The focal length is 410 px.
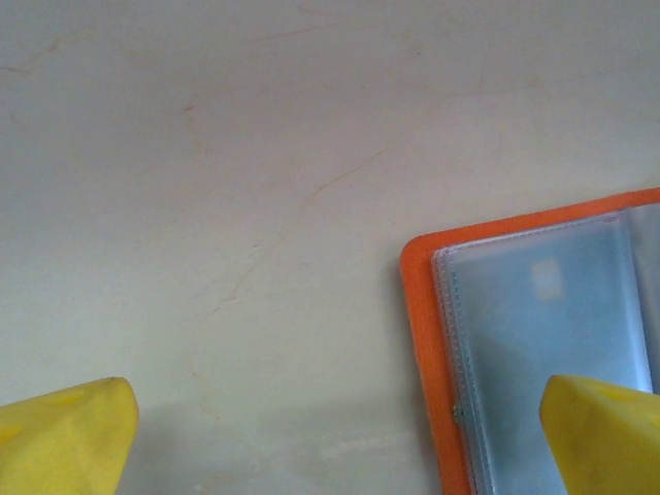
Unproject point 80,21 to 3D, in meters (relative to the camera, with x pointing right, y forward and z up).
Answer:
(-0.073, 0.117, 0.066)

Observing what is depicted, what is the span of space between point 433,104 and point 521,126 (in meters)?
0.029

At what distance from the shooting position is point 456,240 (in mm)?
122

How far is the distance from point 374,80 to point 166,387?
0.365 feet

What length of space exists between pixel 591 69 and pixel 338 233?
97 millimetres

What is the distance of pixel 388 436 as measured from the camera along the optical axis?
124 millimetres

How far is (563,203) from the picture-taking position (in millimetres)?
128

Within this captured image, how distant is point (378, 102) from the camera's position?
0.405 ft

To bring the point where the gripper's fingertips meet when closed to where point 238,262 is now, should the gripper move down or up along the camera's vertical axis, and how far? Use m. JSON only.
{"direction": "up", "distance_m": 0.030}

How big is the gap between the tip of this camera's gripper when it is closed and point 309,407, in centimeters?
3.3

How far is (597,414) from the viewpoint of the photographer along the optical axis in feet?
0.246

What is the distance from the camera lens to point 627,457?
0.223ft

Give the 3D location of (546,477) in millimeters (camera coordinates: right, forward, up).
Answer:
(63, 118, -68)

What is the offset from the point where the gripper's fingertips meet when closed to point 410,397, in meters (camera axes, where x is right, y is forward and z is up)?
(0.023, 0.031, -0.012)

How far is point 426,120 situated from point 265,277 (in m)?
0.069

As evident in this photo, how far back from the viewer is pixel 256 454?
0.121m

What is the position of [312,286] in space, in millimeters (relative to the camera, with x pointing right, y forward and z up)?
(-5, 122, -12)

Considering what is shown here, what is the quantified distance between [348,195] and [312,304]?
0.035m

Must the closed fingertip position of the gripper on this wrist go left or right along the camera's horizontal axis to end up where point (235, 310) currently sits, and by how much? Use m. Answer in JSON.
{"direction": "left", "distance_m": 0.030}

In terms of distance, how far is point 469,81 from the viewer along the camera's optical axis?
125mm

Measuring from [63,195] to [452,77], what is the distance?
0.399 feet

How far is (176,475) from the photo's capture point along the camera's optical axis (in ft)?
0.393
